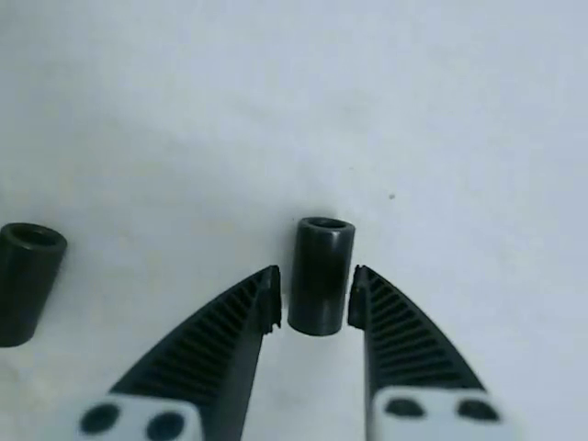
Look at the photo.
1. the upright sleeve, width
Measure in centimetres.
Something like 1.7 cm.
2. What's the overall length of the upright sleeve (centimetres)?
3.6 cm.
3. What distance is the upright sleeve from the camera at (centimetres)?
11.9 cm or so.
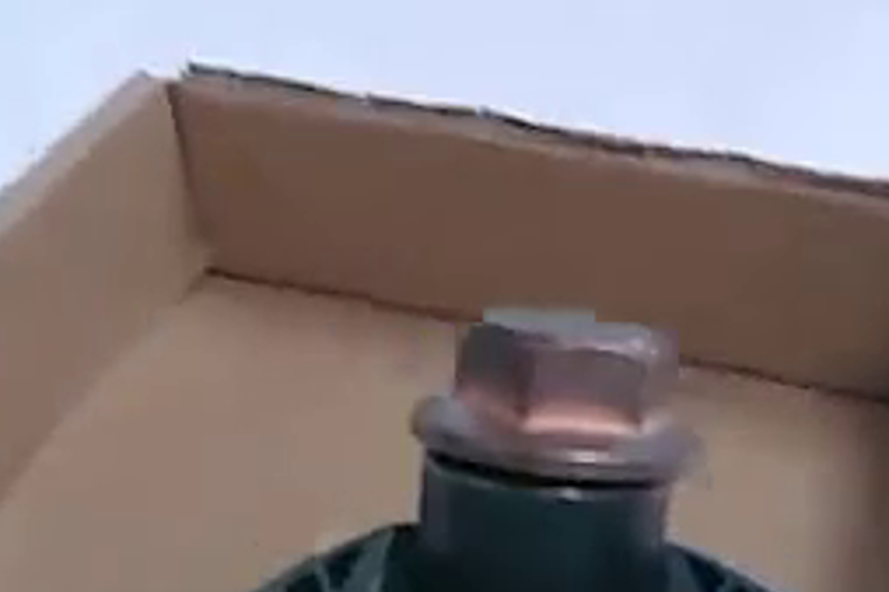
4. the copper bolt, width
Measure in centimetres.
Something like 1.7 cm.
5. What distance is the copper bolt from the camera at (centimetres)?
11.6 cm or so.
